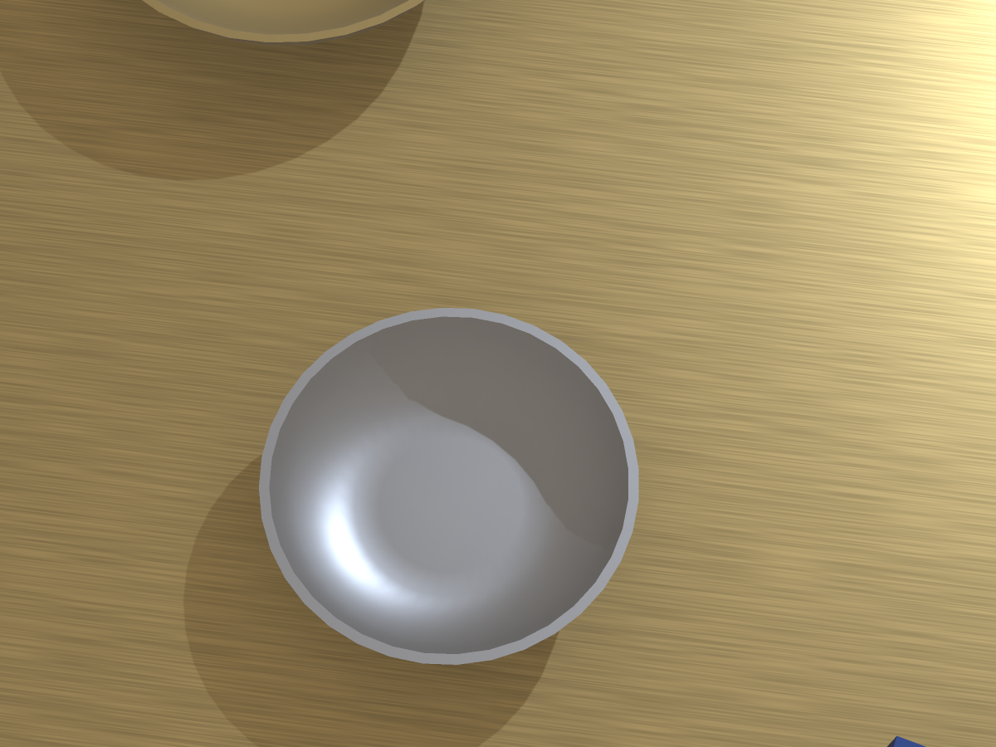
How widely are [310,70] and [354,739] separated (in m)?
0.228

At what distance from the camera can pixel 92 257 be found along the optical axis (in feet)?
1.899

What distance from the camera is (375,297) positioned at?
0.573 meters

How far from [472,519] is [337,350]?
0.065m

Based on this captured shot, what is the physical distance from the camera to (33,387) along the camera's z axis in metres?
0.560

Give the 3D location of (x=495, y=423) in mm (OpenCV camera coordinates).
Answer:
(-1, 15, 551)

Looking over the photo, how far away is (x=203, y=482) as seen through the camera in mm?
548

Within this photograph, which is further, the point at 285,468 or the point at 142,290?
the point at 142,290

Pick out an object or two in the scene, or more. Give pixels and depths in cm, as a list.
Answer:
- bowl (449, 485): 54.3 cm

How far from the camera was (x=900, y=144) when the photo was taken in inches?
23.48

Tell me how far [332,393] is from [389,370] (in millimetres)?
19

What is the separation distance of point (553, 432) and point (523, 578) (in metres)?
0.047

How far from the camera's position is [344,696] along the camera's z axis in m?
0.521

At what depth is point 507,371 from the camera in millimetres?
549

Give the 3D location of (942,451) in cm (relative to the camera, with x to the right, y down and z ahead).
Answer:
(13.6, 2.4, 55.2)

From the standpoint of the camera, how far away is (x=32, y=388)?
0.560 metres
